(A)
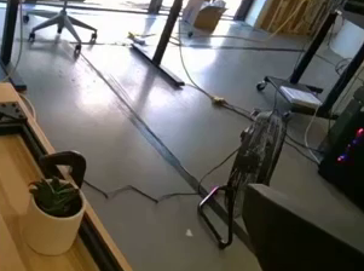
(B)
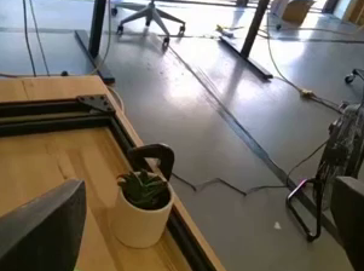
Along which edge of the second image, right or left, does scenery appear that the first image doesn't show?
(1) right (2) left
(2) left
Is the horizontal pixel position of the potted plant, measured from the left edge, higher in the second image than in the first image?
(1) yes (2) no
(1) yes
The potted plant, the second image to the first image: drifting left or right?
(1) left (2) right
(1) left
